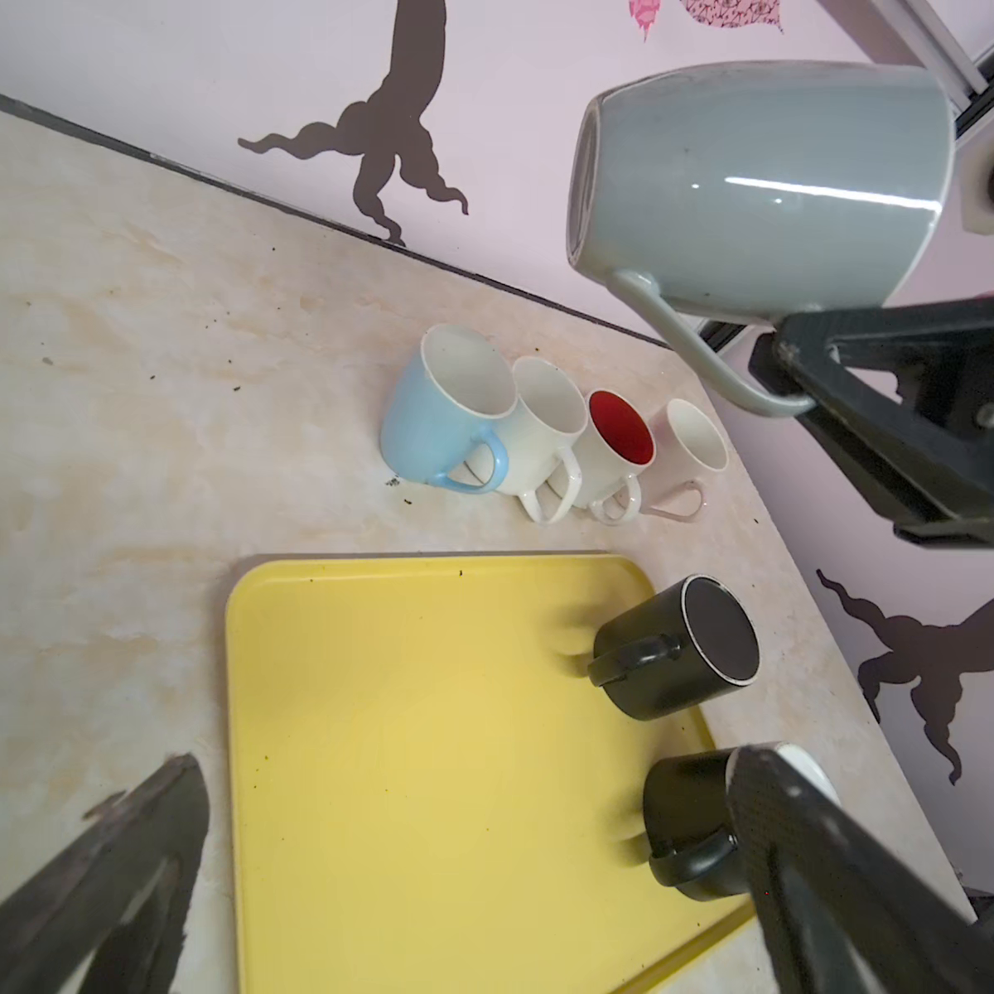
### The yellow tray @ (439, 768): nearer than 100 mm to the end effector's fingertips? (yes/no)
no

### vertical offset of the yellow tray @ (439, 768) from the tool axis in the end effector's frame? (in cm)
down 22.1 cm

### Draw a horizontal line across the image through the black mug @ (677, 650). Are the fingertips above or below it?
below

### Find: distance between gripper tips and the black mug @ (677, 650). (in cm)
33.7 cm

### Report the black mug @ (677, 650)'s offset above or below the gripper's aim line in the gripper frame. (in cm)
down 19.1 cm

